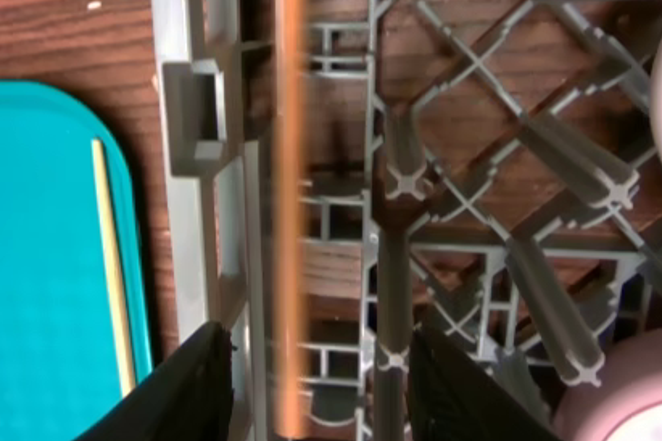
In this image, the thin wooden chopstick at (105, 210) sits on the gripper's left.
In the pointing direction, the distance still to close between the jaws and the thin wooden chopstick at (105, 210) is 0.14 meters.
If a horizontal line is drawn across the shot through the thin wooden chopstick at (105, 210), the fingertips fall below it.
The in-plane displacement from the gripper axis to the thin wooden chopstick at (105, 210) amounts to 0.10 meters to the left and 0.05 meters down.
